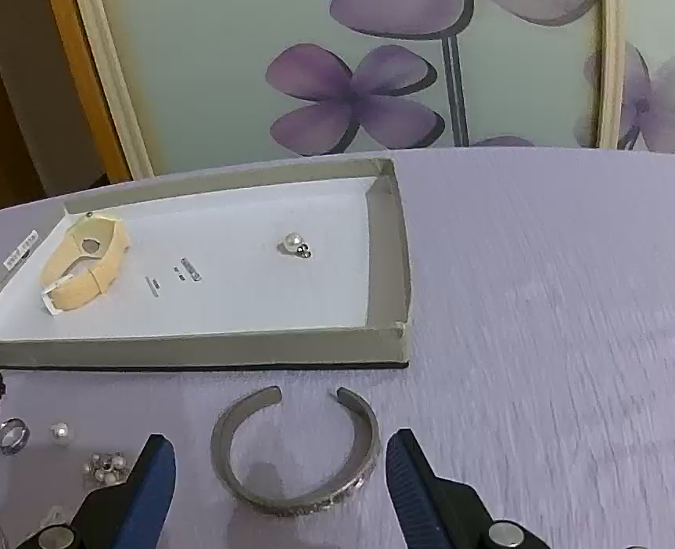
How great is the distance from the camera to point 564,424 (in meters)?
0.19

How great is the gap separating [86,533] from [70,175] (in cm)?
246.9

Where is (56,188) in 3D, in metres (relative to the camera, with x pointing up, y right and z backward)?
(0.439, -1.313, -1.988)

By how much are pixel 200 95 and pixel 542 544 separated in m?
0.79

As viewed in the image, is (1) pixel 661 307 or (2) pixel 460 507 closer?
(2) pixel 460 507

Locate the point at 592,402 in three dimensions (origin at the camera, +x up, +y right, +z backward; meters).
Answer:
(-0.055, 0.119, -0.195)

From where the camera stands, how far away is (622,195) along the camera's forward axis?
0.34 m

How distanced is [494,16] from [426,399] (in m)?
0.66

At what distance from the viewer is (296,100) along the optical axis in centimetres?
74.1

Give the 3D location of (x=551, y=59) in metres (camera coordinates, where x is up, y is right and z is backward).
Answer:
(0.348, 0.350, -0.666)

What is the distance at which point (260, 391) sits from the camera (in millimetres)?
213

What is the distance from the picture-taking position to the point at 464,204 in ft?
1.14

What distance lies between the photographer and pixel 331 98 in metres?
0.74

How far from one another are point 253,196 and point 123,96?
0.51 meters

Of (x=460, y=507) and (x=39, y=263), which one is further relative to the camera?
(x=39, y=263)

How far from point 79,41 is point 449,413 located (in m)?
0.79

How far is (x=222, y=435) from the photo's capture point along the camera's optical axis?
200mm

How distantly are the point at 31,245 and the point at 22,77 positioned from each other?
1.93m

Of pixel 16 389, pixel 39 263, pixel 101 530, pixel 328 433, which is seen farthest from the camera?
pixel 39 263

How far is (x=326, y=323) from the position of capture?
254mm

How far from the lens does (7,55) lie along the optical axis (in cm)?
154.4

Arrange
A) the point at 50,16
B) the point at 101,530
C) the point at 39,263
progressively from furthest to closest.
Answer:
1. the point at 50,16
2. the point at 39,263
3. the point at 101,530

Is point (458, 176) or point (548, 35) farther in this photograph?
point (548, 35)
